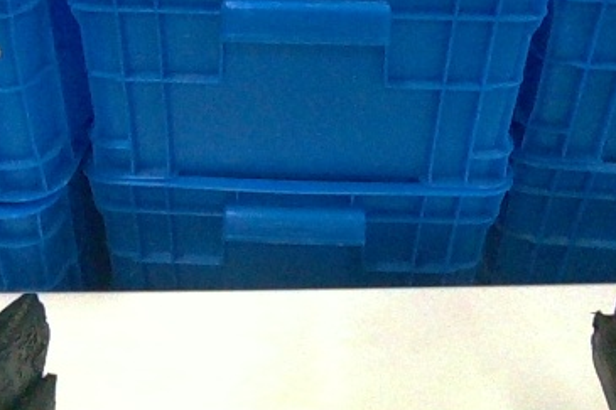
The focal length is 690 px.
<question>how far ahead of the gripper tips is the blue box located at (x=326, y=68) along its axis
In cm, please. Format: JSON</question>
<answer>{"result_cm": 33.5}</answer>
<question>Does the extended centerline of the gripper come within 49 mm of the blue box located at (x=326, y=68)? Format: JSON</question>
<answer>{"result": false}</answer>
